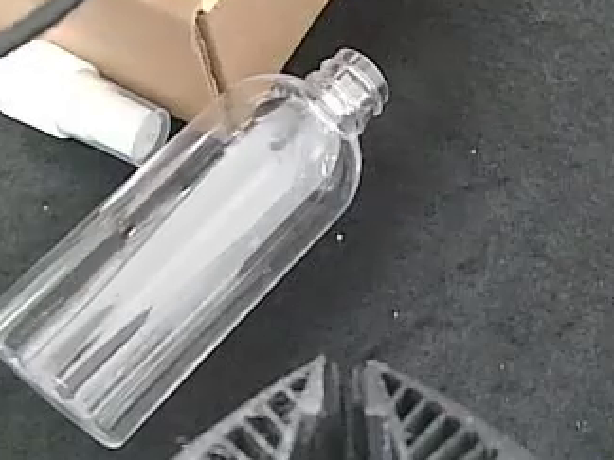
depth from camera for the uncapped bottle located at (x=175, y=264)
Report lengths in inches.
7.2in.
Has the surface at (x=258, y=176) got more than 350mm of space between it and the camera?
No.
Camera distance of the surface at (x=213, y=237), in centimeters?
18.5cm.
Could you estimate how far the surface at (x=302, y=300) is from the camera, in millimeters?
208mm.
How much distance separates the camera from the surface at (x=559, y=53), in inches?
9.2in.
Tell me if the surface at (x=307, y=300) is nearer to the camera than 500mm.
Yes.
